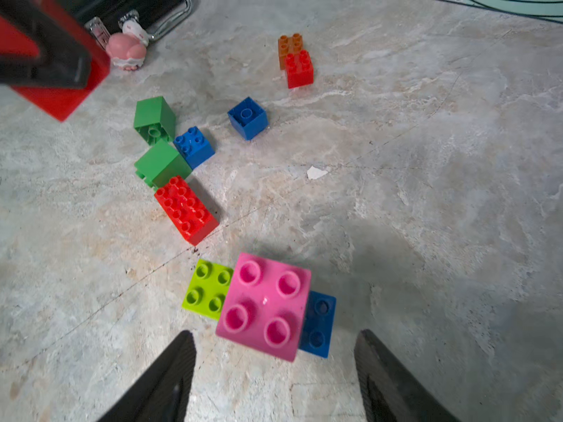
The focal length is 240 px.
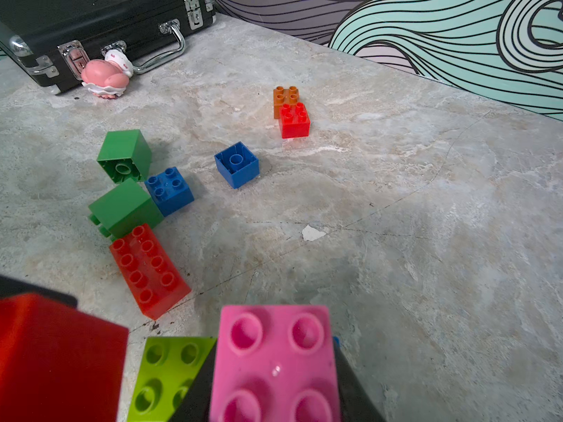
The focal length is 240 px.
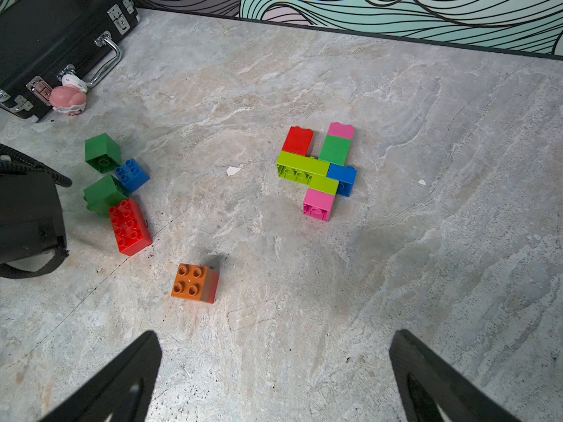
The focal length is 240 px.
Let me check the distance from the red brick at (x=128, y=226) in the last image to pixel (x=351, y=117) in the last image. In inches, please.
My estimate is 13.4 in.
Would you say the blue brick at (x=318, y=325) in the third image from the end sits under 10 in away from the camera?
yes
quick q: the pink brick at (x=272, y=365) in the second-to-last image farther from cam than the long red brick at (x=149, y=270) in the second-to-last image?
no
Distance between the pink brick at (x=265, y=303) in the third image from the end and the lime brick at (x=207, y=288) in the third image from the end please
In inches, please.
Close to 2.7 in.
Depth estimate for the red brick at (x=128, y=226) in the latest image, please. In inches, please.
11.2 in from the camera.
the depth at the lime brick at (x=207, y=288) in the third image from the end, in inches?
Somewhere near 6.3 in.
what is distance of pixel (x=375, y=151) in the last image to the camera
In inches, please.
13.3 in, roughly.
